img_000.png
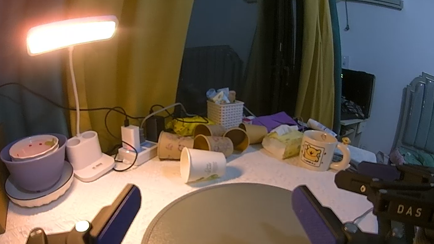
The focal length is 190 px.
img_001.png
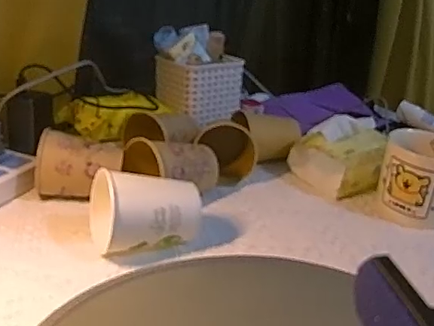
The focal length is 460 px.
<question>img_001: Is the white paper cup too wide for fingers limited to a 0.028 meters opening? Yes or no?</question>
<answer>Yes.</answer>
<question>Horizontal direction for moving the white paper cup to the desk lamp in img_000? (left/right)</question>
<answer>left</answer>
